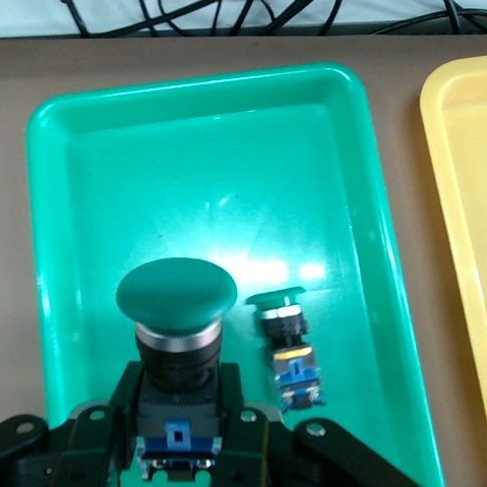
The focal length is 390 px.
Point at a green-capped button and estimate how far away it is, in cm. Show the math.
Location: (175, 296)
Edge pixels: (116, 296), (236, 296)
Size in the image = 236 - 116 = 120 px
True size ≈ 3.8 cm
Distance from the camera = focal length · true size / size in the image = 390 · 3.8 / 120 = 12.3 cm
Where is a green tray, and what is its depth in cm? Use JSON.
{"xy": [247, 172], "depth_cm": 30.5}
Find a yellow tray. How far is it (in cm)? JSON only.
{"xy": [476, 100], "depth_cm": 30.9}
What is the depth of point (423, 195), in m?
0.302
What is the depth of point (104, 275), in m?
0.294
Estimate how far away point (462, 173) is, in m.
0.304
